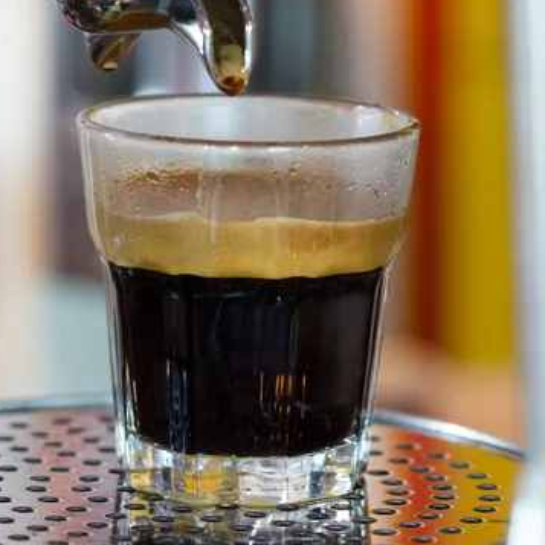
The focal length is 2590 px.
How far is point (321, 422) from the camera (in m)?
0.511
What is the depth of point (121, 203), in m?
0.508
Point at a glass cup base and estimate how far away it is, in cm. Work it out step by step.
Location: (241, 475)
Edge pixels: (128, 472), (357, 478)
Size in the image = sqrt((357 - 128)**2 + (478 - 472)**2) = 229 px
Real size ~ 4.5 cm
Distance from the camera = focal length * real size / size in the image = 2590 * 4.5 / 229 = 50.9 cm
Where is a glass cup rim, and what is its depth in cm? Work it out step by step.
Location: (235, 145)
Edge pixels: (77, 118), (419, 124)
Size in the image = sqrt((419 - 77)**2 + (124 - 118)**2) = 342 px
Real size ~ 6.8 cm
Distance from the camera = focal length * real size / size in the image = 2590 * 6.8 / 342 = 51.5 cm
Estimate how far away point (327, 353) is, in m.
0.508
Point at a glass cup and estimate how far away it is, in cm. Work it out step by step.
Location: (246, 286)
Edge pixels: (243, 503), (246, 96)
Size in the image = sqrt((246 - 243)**2 + (503 - 96)**2) = 407 px
Real size ~ 7.9 cm
Distance from the camera = focal length * real size / size in the image = 2590 * 7.9 / 407 = 50.3 cm
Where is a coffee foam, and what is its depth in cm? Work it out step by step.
Location: (232, 238)
Edge pixels: (95, 217), (394, 251)
Size in the image = sqrt((394 - 95)**2 + (251 - 217)**2) = 301 px
Real size ~ 5.8 cm
Distance from the camera = focal length * real size / size in the image = 2590 * 5.8 / 301 = 49.9 cm
